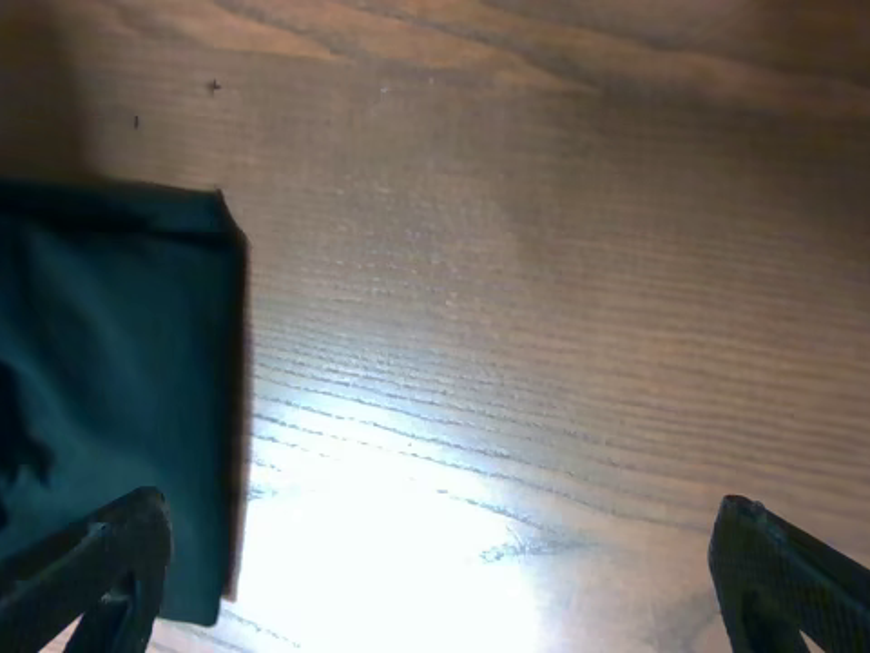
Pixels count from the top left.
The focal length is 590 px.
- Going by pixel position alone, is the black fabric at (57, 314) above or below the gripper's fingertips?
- Above.
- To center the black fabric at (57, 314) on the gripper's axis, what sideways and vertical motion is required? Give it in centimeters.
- 17.1 cm left; 3.3 cm down.
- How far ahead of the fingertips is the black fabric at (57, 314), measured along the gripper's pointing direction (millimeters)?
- 165 mm.
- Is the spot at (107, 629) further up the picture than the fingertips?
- No.
